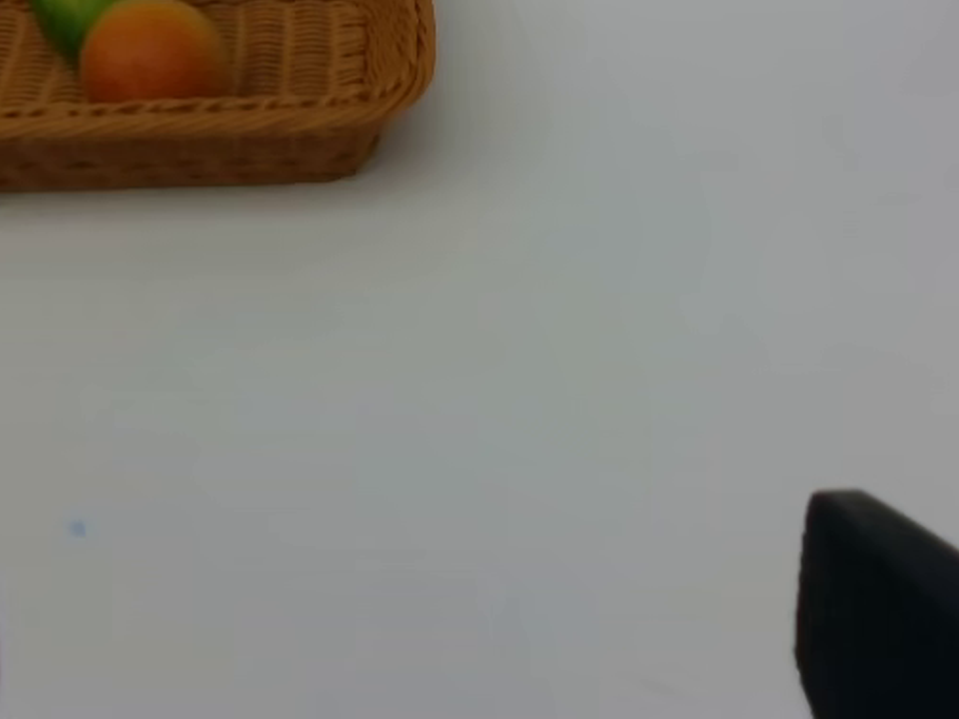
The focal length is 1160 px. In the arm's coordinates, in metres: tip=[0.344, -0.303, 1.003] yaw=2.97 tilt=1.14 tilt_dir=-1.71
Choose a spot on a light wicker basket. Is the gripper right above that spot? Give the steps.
Light wicker basket: pixel (107, 130)
Going straight down, the gripper lands: below the picture
Gap right in the picture ≈ -0.112 m
Gap up in the picture ≈ 0.316 m
Picture right, in the arm's axes = (cos(yaw), sin(yaw)) = (cos(2.97), sin(2.97)) = (-0.985, 0.171)
Picture up, in the arm's axes = (-sin(yaw), cos(yaw)) = (-0.171, -0.985)
Move = gap right × picture right + gap up × picture up = -0.112 × (-0.985, 0.171) + 0.316 × (-0.171, -0.985) = (0.056, -0.330) m
Target = tip + move = (0.344, -0.303) + (0.056, -0.330) = (0.400, -0.633) m
Length of the move = √(0.056² + (-0.330)²) = 0.335 m
Lined up (within 0.02 m)? 0.335 ≥ 0.02, so no
